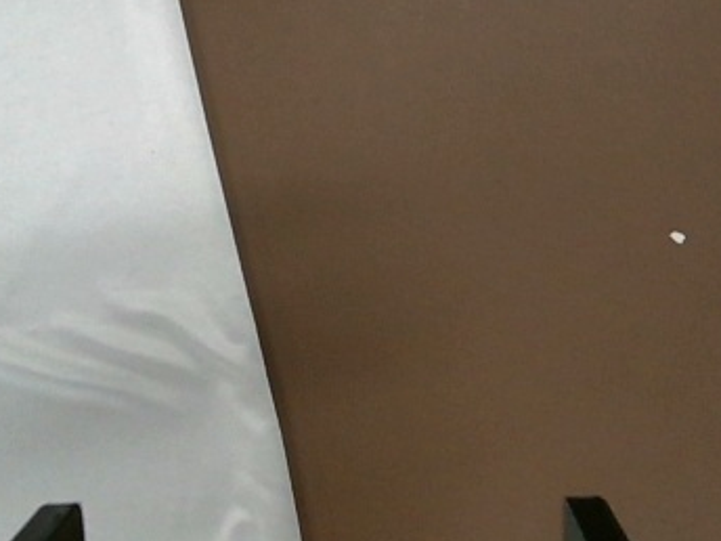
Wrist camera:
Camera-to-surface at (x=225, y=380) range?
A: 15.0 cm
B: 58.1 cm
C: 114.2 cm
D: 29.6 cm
B

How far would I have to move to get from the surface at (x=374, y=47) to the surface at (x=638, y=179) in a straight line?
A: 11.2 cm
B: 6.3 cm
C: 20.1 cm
C

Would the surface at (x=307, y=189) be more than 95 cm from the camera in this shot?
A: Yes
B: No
B

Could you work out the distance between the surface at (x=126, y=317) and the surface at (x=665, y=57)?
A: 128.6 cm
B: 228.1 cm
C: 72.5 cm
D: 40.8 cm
D

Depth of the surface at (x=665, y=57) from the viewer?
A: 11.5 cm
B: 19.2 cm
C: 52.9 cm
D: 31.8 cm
C

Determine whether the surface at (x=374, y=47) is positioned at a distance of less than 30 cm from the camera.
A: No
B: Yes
A

